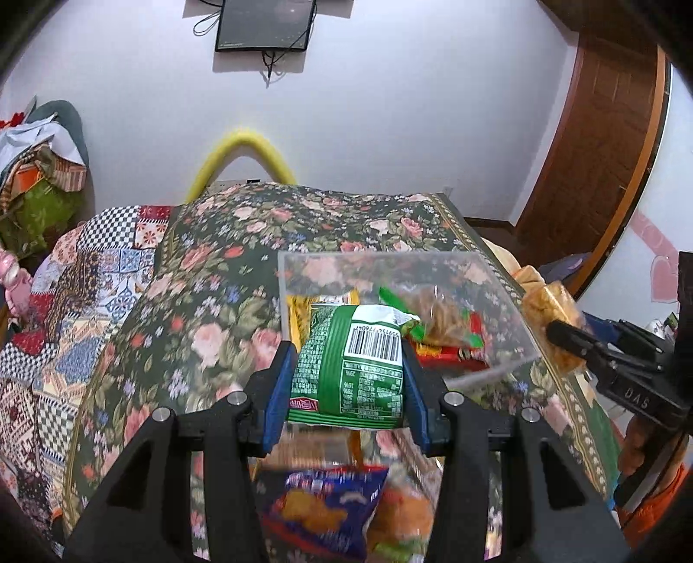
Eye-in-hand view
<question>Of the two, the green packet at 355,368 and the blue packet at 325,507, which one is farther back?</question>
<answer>blue packet</answer>
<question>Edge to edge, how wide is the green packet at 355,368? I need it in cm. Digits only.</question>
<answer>4.3</answer>
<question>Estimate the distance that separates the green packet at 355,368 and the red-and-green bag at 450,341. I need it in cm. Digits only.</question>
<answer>17.1</answer>
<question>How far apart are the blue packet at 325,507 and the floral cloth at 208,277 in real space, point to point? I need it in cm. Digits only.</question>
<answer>28.4</answer>
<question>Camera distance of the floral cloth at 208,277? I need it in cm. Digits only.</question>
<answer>30.3</answer>
